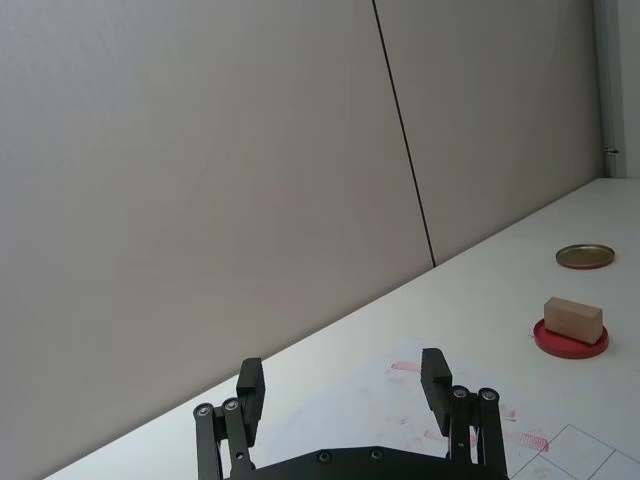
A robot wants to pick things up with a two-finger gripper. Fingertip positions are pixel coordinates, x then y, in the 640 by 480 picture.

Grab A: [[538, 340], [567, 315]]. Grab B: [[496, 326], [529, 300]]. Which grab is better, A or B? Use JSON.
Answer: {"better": "A", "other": "misses"}

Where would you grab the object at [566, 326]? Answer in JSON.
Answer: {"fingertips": [[526, 322], [618, 341]]}

